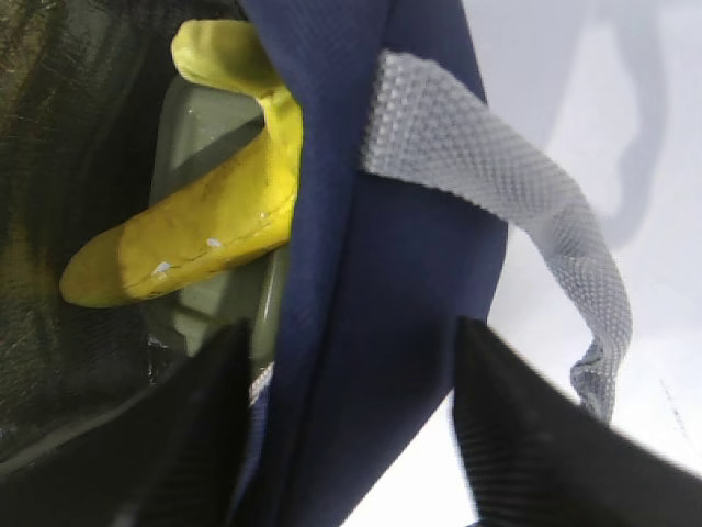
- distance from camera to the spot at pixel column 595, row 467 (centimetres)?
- 6.7 cm
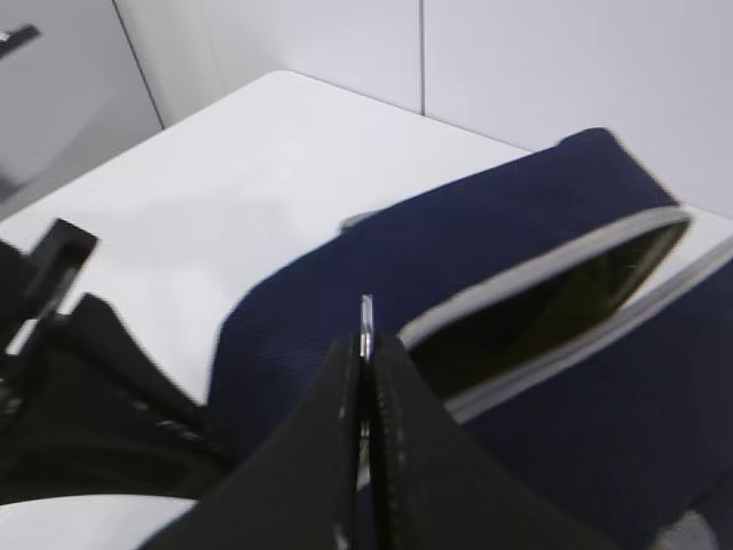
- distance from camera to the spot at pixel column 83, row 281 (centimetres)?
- 52.0 cm
